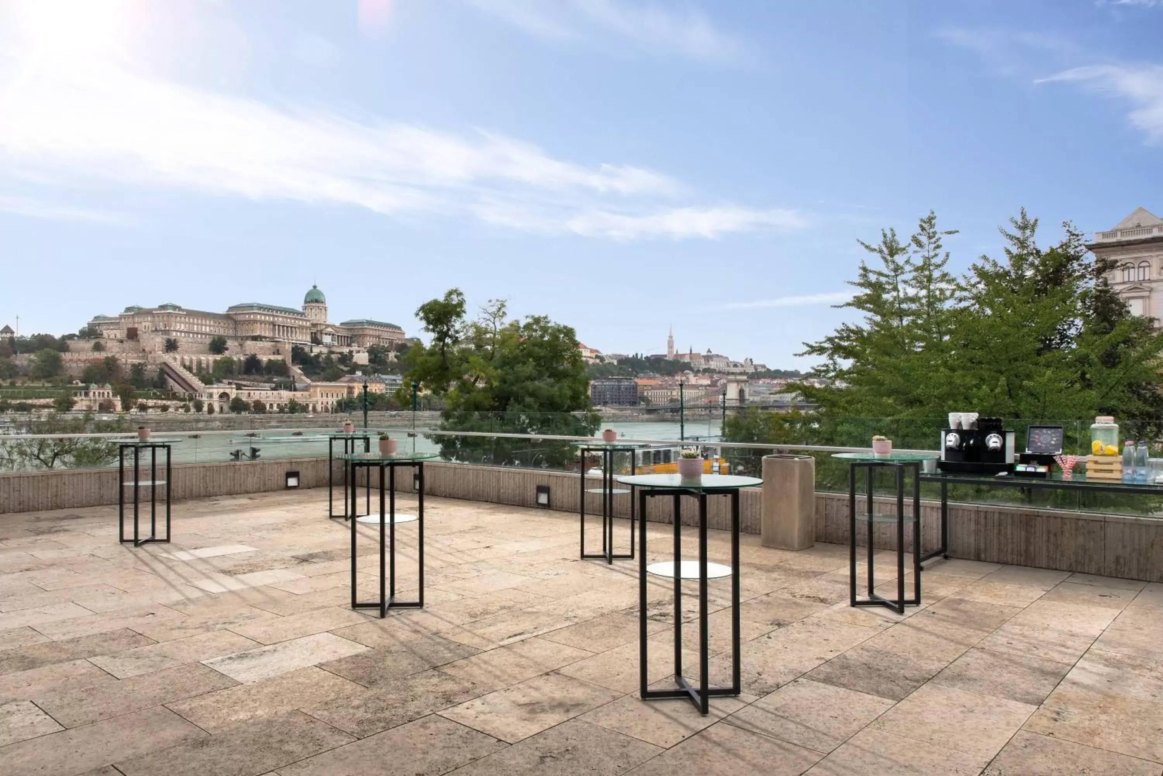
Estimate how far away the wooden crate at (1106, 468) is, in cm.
546.5
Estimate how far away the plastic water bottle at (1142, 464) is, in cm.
548.4
